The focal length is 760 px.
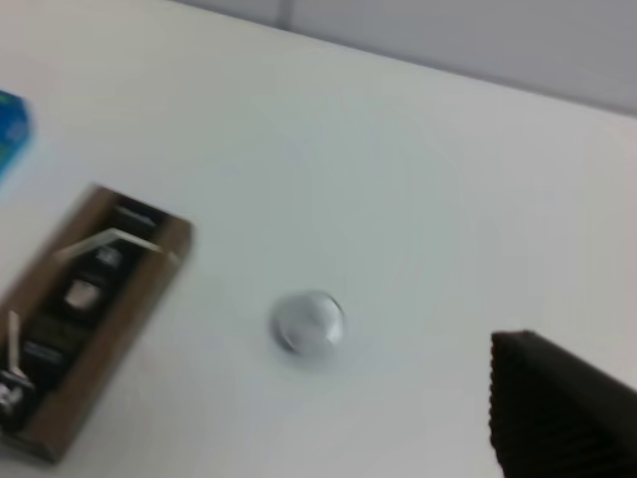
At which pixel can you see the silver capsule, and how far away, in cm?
[309,322], 40.4 cm

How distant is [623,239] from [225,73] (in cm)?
29.4

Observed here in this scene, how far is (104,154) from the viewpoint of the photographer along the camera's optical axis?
0.48 metres

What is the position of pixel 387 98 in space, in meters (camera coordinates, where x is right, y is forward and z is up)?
(0.050, 0.556, 0.103)

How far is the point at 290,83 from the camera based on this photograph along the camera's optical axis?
54.8 cm

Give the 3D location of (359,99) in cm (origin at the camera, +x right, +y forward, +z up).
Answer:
(3.0, 55.0, 10.1)

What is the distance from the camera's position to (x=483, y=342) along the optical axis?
0.44 metres

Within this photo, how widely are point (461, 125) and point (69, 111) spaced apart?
271mm

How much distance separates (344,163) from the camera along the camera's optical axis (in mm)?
510

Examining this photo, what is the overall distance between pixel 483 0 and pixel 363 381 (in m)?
0.29

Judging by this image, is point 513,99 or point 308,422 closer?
point 308,422

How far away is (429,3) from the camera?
551 millimetres

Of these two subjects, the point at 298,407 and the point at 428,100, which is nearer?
the point at 298,407

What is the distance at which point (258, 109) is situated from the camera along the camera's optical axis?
20.74 inches

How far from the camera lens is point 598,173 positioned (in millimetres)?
546

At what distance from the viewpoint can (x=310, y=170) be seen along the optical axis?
50.1 centimetres

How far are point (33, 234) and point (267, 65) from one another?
0.696ft

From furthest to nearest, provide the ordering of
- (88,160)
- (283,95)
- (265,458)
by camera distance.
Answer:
(283,95) → (88,160) → (265,458)
